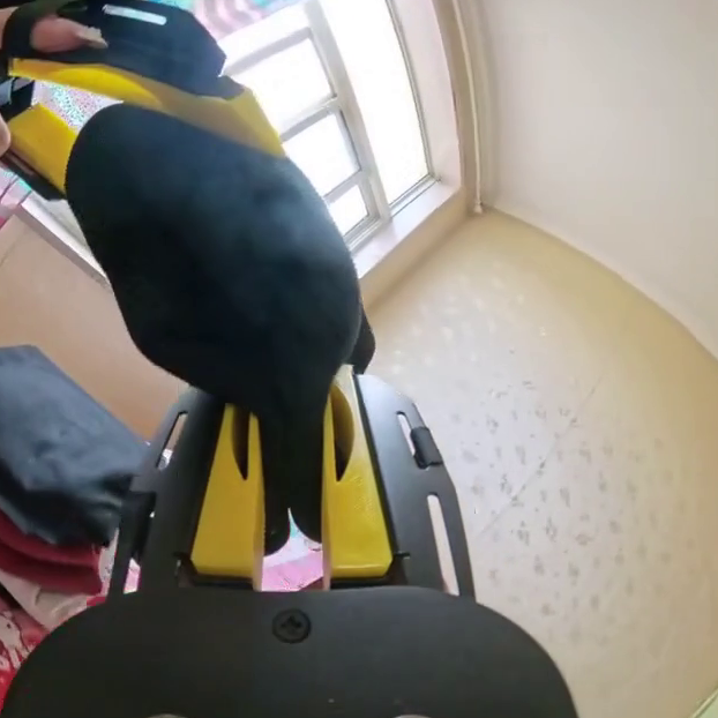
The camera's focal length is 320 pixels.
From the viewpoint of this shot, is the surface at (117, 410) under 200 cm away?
Yep.
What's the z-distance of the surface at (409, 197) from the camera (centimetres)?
About 217.6 cm.
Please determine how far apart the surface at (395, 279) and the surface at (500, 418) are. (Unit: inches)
About 45.0 in.
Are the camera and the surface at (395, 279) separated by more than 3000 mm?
Nope.
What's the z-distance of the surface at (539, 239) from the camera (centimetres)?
About 218.1 cm.
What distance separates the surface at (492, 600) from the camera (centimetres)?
About 126.7 cm.
